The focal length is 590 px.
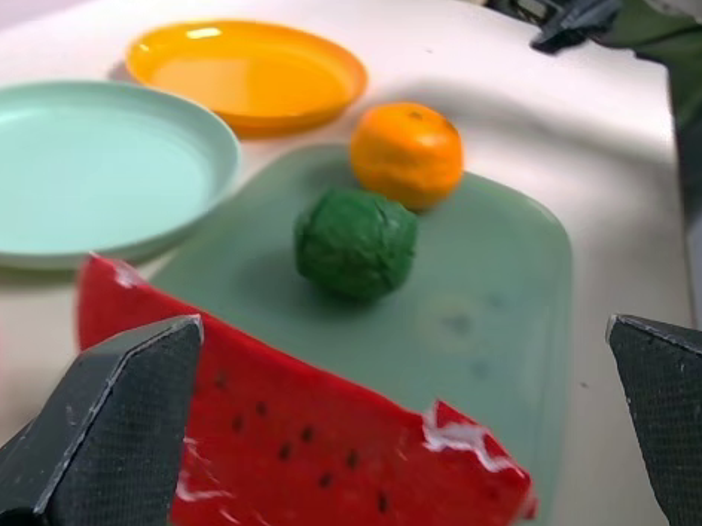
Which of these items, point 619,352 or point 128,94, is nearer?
point 619,352

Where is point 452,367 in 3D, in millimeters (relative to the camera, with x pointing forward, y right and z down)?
(276, 48, 50)

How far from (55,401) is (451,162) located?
31.1cm

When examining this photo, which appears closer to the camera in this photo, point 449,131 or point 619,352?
point 619,352

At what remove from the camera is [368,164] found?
1.153ft

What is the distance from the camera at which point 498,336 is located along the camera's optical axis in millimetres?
297

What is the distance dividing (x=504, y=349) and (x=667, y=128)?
1.242 ft

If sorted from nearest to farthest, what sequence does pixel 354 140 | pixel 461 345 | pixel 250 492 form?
pixel 250 492
pixel 461 345
pixel 354 140

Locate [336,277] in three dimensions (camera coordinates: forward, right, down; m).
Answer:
(0.283, -0.007, 0.007)

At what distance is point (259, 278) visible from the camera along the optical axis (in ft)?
1.003

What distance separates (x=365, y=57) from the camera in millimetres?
582

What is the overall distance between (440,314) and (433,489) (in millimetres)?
151

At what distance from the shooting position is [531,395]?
269mm

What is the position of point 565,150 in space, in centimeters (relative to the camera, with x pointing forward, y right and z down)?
(48.0, 17.5, -9.1)

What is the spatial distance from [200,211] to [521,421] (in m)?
0.196

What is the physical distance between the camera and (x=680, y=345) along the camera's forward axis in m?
0.078

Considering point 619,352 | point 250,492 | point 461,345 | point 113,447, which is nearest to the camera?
point 113,447

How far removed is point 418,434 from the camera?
0.519ft

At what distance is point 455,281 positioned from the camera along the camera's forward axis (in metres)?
0.326

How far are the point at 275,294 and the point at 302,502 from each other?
134 mm

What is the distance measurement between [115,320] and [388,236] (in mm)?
132

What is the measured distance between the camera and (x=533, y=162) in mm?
454

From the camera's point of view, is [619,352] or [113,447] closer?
[113,447]
